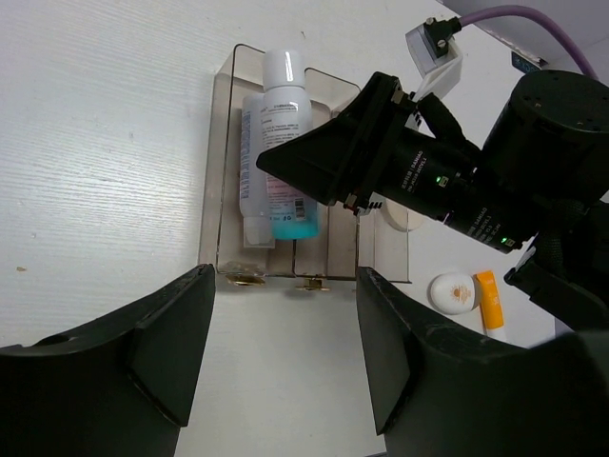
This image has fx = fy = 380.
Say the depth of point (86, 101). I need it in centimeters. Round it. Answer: about 35 cm
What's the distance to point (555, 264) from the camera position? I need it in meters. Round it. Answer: about 0.22 m
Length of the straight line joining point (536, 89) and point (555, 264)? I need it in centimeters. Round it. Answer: about 10 cm
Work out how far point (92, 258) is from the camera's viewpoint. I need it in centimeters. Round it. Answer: about 34 cm
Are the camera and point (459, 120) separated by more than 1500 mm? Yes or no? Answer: no
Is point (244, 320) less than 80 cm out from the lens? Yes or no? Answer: yes
